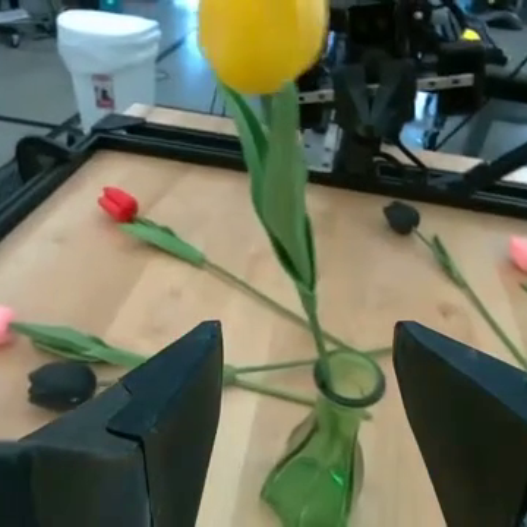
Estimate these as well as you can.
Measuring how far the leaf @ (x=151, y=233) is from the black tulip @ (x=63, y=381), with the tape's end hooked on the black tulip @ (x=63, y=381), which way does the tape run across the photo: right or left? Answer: Right.
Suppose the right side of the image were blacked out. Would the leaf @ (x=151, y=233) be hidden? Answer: No.
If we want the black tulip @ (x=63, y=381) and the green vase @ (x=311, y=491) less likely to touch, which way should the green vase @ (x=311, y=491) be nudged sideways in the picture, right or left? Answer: Right.
